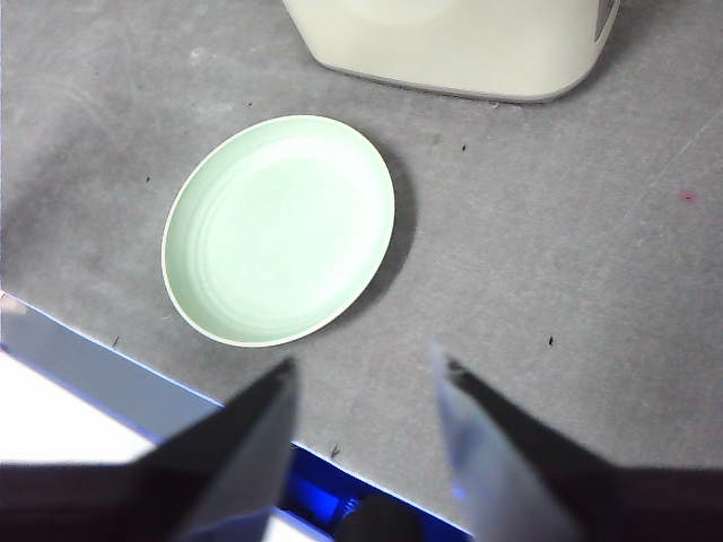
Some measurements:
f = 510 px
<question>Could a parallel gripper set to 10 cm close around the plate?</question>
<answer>no</answer>
